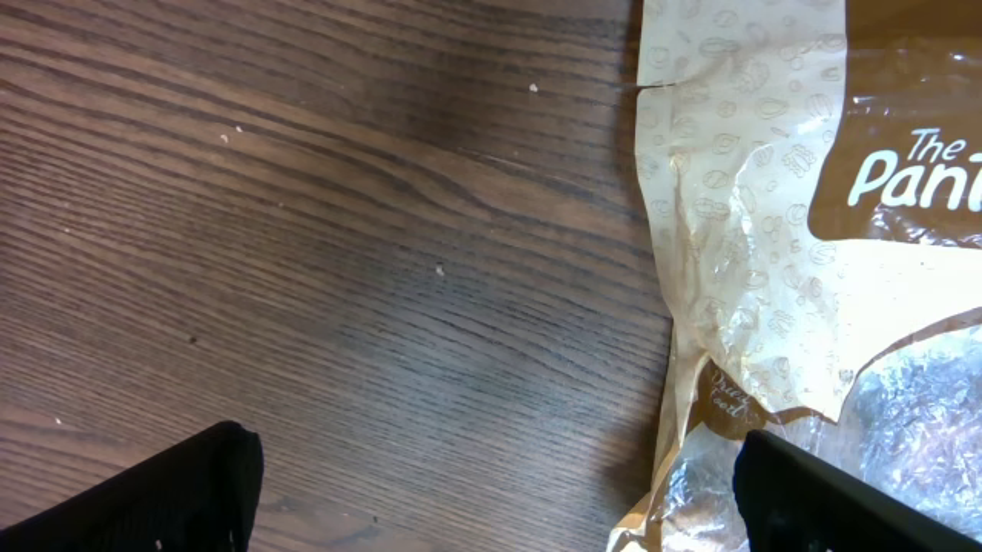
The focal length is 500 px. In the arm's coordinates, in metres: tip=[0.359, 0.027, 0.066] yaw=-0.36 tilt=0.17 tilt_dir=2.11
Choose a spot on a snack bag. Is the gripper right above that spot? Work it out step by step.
Snack bag: pixel (809, 106)
Spot straight below the gripper: (520, 304)
Gap right in the image ~ 0.065 m
Gap up in the image ~ 0.064 m
Image right, in the arm's axes = (cos(yaw), sin(yaw)) = (cos(-0.36), sin(-0.36)) = (0.936, -0.352)
Image up, in the arm's axes = (-sin(yaw), cos(yaw)) = (0.352, 0.936)
Move = gap right * image right + gap up * image up = 0.065 * (0.936, -0.352) + 0.064 * (0.352, 0.936) = (0.083, 0.037) m
New position = tip + move = (0.359, 0.027) + (0.083, 0.037) = (0.442, 0.064) m
Length of the move = sqrt(0.083**2 + 0.037**2) = 0.091 m
Lined up (within 0.02 m)? 0.091 >= 0.02, so no
